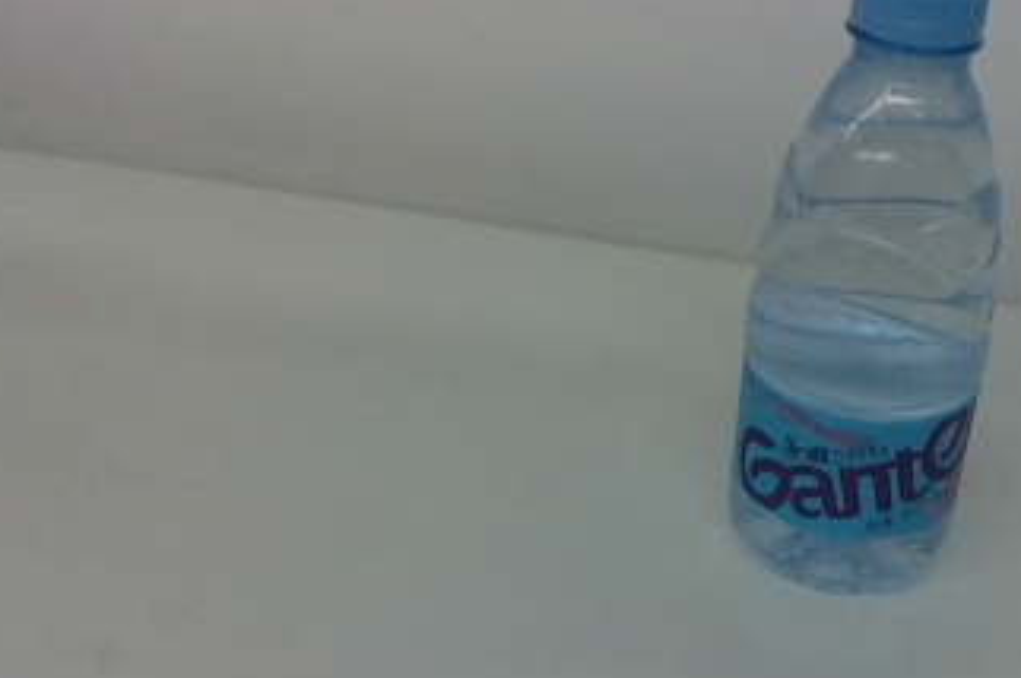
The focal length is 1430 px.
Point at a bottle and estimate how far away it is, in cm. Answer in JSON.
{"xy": [870, 308], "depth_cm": 34.2}
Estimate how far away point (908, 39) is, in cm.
30.6
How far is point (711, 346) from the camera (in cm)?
51.5
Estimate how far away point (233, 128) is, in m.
0.623
